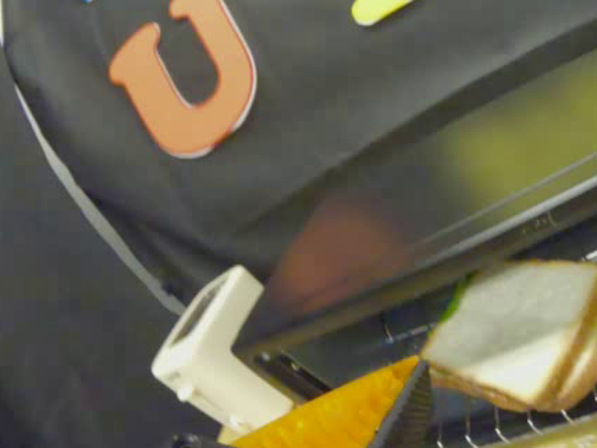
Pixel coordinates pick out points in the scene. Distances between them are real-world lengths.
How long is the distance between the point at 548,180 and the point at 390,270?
89 mm

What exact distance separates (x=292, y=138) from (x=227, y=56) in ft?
0.626

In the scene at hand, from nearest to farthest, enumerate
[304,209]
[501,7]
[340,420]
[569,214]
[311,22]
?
[340,420] → [569,214] → [501,7] → [311,22] → [304,209]

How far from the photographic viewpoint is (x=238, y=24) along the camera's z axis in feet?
2.183

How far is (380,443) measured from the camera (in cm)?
10.5

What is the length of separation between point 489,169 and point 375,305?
10.5 cm

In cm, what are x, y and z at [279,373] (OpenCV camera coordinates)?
(-2.1, 10.3, 27.5)

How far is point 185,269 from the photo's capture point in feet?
2.976

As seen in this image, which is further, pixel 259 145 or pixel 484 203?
pixel 259 145

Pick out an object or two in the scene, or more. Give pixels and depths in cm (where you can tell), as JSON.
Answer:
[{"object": "sandwich", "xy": [526, 352]}, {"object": "rack", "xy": [526, 427], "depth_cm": 23.2}]

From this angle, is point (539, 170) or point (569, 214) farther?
point (539, 170)

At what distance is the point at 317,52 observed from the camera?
62.6 centimetres

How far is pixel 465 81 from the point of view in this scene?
1.815 feet

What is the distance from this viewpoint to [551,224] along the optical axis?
0.163 metres

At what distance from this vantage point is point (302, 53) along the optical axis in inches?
25.05

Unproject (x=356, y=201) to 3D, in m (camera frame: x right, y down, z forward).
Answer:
(0.045, -0.020, 0.352)

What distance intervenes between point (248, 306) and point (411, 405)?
17.67 inches

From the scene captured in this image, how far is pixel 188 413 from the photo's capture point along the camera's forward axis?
0.870 m
